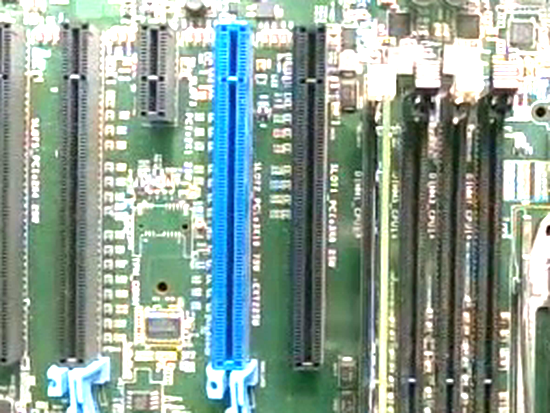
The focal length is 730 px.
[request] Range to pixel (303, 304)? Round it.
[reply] 0.20m
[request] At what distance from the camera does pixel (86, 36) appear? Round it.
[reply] 0.20m
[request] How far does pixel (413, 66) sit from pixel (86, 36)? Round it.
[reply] 0.09m
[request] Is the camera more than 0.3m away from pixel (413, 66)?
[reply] no
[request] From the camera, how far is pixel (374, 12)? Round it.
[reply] 0.20m
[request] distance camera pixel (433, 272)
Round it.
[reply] 0.20m
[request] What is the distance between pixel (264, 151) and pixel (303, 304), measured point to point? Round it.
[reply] 0.04m
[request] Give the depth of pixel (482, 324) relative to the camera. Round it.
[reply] 0.19m
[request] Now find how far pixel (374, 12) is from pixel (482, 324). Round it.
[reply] 0.09m
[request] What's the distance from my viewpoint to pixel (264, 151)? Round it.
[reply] 0.20m
